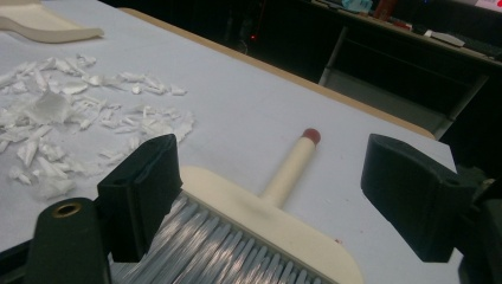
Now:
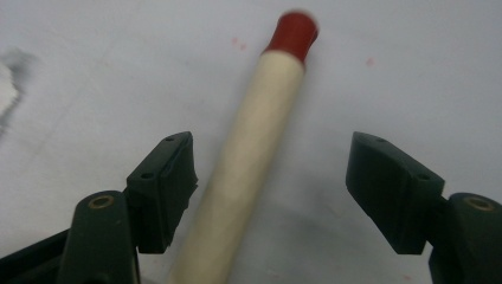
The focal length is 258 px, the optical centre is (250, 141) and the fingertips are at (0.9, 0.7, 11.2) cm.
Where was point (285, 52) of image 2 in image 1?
[308, 138]
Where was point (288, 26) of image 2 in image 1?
[309, 130]
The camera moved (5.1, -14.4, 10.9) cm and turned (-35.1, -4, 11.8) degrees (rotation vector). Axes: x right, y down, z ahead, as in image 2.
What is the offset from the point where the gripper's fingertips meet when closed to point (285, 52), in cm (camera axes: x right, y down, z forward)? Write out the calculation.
Match in image 1: (308, 138)
Lens distortion: small
With the camera's turn undone = (308, 138) rotated by (35.1, 4, -11.8) degrees = (323, -65)
Shift in y = -65 − 52 = -117 px
Pixels from centre = -65 − 141 = -206 px
Depth = (focal length × move down − pixels from centre × move ahead) / shift = (258 × (-14.4) − (-206) × 10.9) / (-117) = (-3715.2 − (-2245.4)) / (-117) = -1469.8 / (-117) = 12.6 cm
Right of the camera = (x − centre x) × depth / focal length = (285 − 250) × 12.6 / 258 = 1.7 cm
Down from the camera = (y − centre y) × depth / focal length = (52 − 141) × 12.6 / 258 = -4.3 cm
Offset = (right, down, depth) − fingertips = (1.7, -4.3, 12.6) − (0.9, 0.7, 11.2) = (0.8, -5.0, 1.4) cm
Would the fingertips close on that exact spot? no
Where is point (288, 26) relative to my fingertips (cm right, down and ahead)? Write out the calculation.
Match in image 1: (309, 130)
Lens distortion: small
With the camera's turn undone = (309, 130) rotated by (35.1, 4, -11.8) degrees = (324, -79)
Shift in y = -79 − 26 = -105 px
Pixels from centre = -79 − 141 = -220 px
Depth = (focal length × move down − pixels from centre × move ahead) / shift = (258 × (-14.4) − (-220) × 10.9) / (-105) = (-3715.2 − (-2398)) / (-105) = -1317.2 / (-105) = 12.5 cm
Right of the camera = (x − centre x) × depth / focal length = (288 − 250) × 12.5 / 258 = 1.8 cm
Down from the camera = (y − centre y) × depth / focal length = (26 − 141) × 12.5 / 258 = -5.6 cm
Offset = (right, down, depth) − fingertips = (1.8, -5.6, 12.5) − (0.9, 0.7, 11.2) = (0.9, -6.3, 1.3) cm
Would the fingertips close on that exact spot? no
